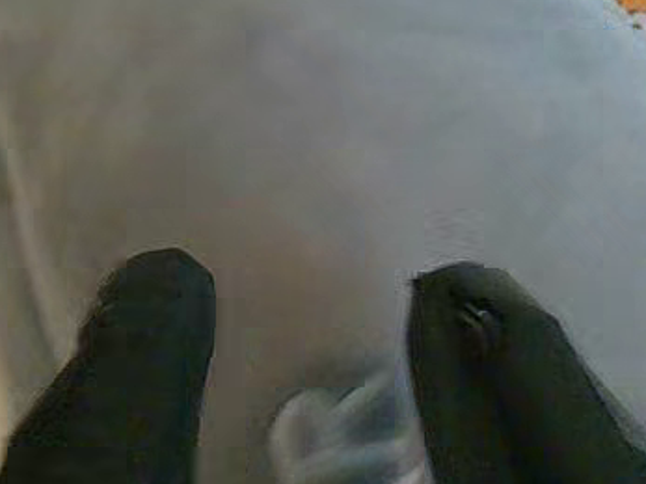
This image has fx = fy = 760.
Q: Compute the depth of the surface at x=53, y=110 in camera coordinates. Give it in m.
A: 0.200 meters
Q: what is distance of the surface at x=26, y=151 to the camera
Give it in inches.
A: 8.0 inches
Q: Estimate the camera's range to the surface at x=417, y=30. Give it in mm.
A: 185 millimeters
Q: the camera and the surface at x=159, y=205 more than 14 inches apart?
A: No
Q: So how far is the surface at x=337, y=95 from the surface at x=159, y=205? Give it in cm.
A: 4.7 centimeters
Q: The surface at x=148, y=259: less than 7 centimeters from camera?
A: No
